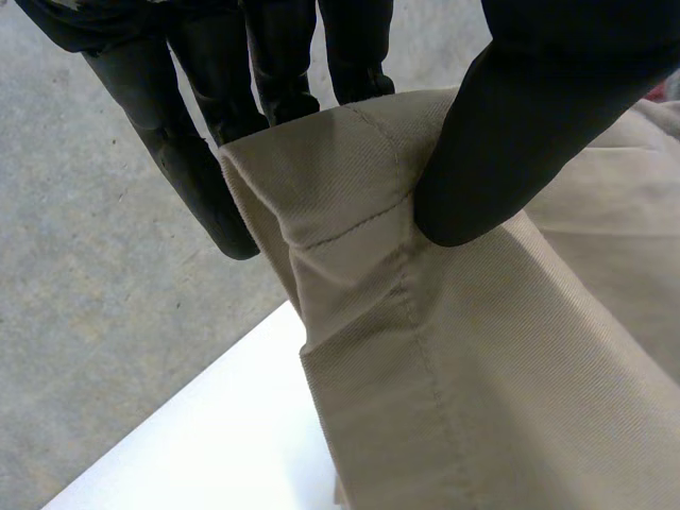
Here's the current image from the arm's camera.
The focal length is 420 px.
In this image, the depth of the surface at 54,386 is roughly 52.8 centimeters.
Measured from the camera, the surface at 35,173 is 48.3 centimeters away.
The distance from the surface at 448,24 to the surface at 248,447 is 72.5 centimeters.
